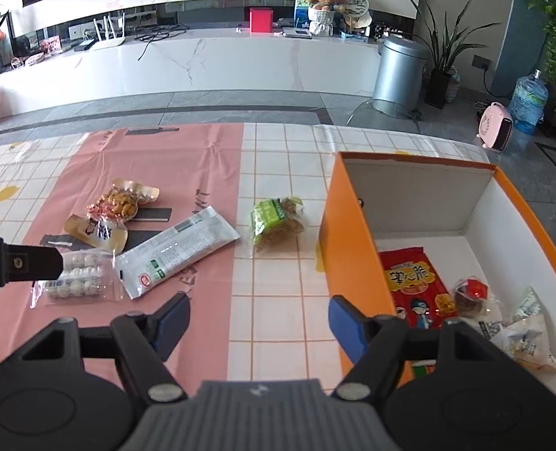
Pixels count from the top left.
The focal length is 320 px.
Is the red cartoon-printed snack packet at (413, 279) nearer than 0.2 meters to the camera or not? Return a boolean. false
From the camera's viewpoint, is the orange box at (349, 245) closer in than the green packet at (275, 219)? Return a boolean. true
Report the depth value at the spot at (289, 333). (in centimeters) Estimated at 29.2 centimeters.
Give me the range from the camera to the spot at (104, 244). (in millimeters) 342 millimeters.
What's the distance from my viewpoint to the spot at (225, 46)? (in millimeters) The camera is 1450 millimeters from the spot at (225, 46).
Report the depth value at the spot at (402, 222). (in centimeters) Roughly 37.6 centimeters.
